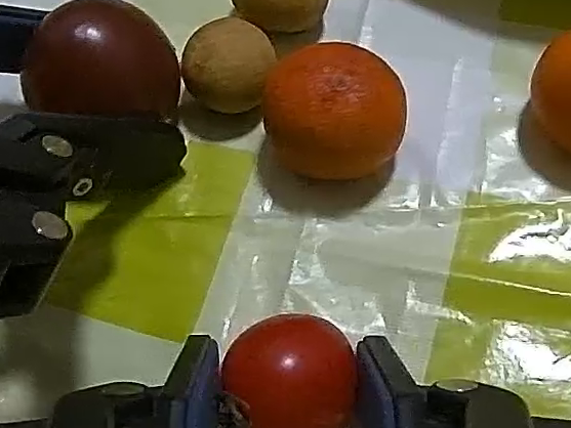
width of the small orange fruit @ [331, 109] in scene (centimetres) = 3
measured depth of the small orange fruit @ [331, 109] (centimetres) = 17
